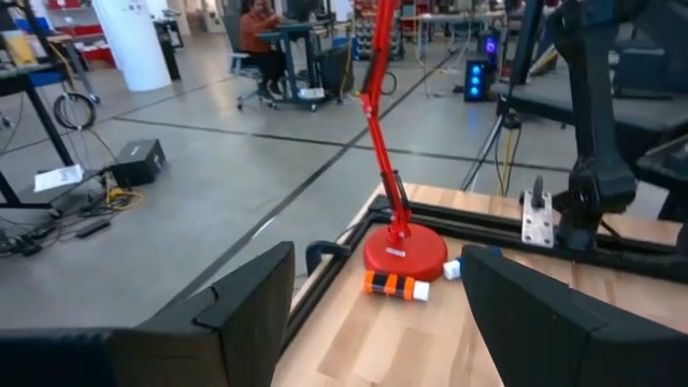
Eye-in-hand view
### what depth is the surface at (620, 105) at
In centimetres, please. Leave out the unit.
80.5

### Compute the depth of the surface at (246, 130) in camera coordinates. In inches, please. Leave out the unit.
145.1

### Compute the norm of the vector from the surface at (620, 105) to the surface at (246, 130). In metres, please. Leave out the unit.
3.380

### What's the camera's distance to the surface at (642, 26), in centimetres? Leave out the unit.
42.3

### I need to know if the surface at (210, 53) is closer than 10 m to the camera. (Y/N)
Y.

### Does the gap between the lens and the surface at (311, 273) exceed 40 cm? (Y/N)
Y.

